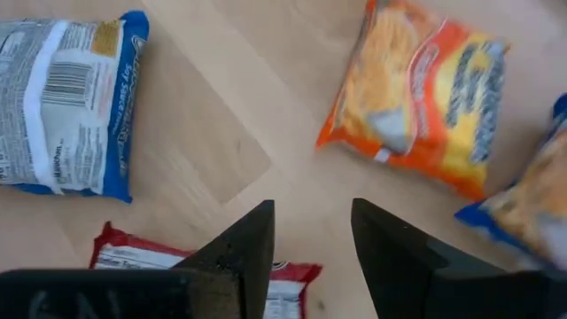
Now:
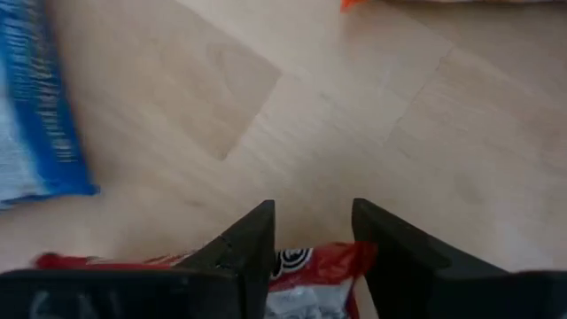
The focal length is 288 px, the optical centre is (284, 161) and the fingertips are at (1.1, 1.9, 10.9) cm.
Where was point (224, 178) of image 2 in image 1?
[219, 216]
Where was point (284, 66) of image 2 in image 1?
[275, 162]
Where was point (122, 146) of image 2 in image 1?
[157, 177]
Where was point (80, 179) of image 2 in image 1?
[124, 190]
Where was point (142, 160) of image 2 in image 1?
[167, 190]
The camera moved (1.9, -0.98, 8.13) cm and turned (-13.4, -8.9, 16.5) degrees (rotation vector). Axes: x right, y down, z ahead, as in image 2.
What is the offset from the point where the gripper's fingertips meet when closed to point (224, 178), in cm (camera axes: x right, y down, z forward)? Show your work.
Match in image 1: (219, 216)
Lens distortion: small
Without the rotation = (219, 216) rotated by (13.4, 8.9, -16.5) degrees = (273, 158)
Shift in x = 273 - 224 = 49 px
Pixels from centre = 273 - 284 = -11 px
Depth = (focal length × move right - pixels from centre × move ahead) / shift = (288 × 1.9 - (-11) × 8.13) / 49 = (547.2 - (-89.43)) / 49 = 636.63 / 49 = 13.0 cm
Right of the camera = (x - centre x) × depth / focal length = (224 - 284) × 13.0 / 288 = -2.7 cm
Down from the camera = (y - centre y) × depth / focal length = (178 - 161) × 13.0 / 288 = 0.8 cm
Offset = (right, down, depth) - fingertips = (-2.7, 0.8, 13.0) - (1.1, 1.9, 10.9) = (-3.8, -1.1, 2.1) cm
Between the fingers? no
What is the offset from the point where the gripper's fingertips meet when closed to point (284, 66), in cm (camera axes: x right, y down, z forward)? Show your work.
Match in image 1: (275, 162)
Lens distortion: small
Without the rotation = (275, 162) rotated by (13.4, 8.9, -16.5) degrees = (311, 90)
Shift in x = 311 - 284 = 27 px
Pixels from centre = 311 - 284 = 27 px
Depth = (focal length × move right - pixels from centre × move ahead) / shift = (288 × 1.9 - 27 × 8.13) / 27 = (547.2 - 219.51) / 27 = 327.69 / 27 = 12.1 cm
Right of the camera = (x - centre x) × depth / focal length = (284 - 284) × 12.1 / 288 = 0.0 cm
Down from the camera = (y - centre y) × depth / focal length = (66 - 161) × 12.1 / 288 = -4.0 cm
Offset = (right, down, depth) - fingertips = (0.0, -4.0, 12.1) - (1.1, 1.9, 10.9) = (-1.1, -5.9, 1.2) cm
Between the fingers? no
